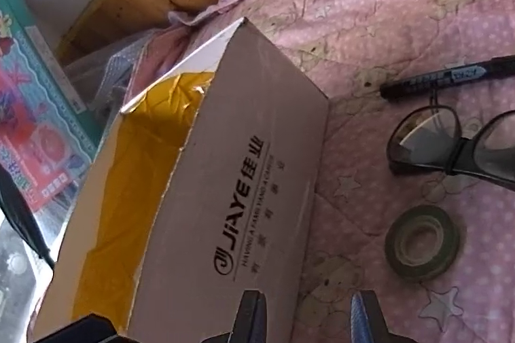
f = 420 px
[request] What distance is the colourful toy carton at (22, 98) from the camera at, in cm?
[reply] Around 78 cm.
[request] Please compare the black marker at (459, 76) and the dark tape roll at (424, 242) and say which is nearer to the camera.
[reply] The dark tape roll.
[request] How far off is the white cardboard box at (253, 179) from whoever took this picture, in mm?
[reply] Around 290 mm.
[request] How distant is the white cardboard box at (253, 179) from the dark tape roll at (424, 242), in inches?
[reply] Around 5 in.
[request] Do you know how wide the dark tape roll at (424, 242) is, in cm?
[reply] Around 5 cm.
